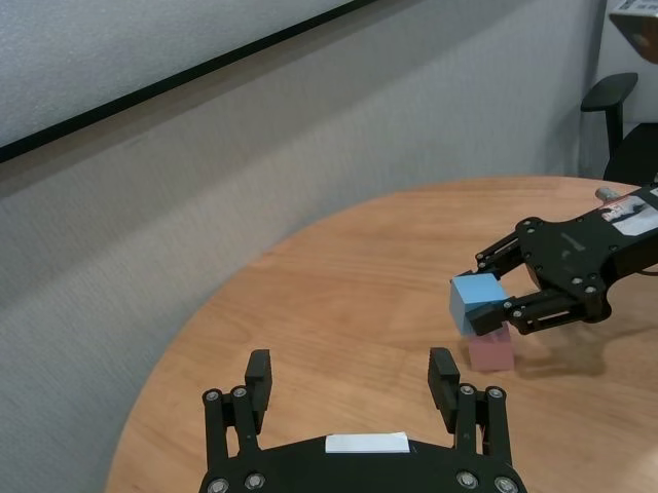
straight-line distance the black office chair near column 617, row 114 to the surface at column 648, row 122 ... 16.1 cm
camera proximity the black office chair near column 617, row 114 vs the surface at column 101, row 66 ... The surface at column 101, row 66
range to the surface at column 648, row 122 ... 113.7 cm
lens-to-surface at column 51, row 119 distance ... 36.4 cm
